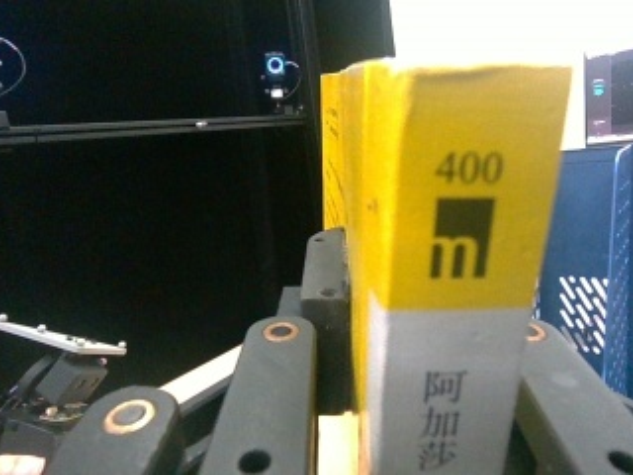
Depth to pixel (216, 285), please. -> Roughly 1.56 m.
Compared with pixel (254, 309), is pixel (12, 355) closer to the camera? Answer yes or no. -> Yes.
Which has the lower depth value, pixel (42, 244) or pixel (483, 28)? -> Closer: pixel (42, 244)
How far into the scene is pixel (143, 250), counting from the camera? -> 1.36 m, roughly.
